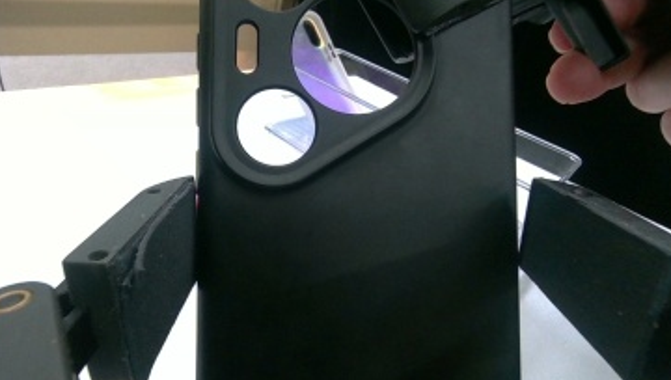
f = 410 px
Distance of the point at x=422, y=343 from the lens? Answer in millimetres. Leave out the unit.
83
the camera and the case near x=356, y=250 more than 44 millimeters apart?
yes
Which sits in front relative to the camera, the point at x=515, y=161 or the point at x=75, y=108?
point at x=515, y=161
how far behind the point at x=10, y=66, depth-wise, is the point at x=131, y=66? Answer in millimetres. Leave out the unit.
260
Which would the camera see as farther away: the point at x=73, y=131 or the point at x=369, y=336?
point at x=73, y=131
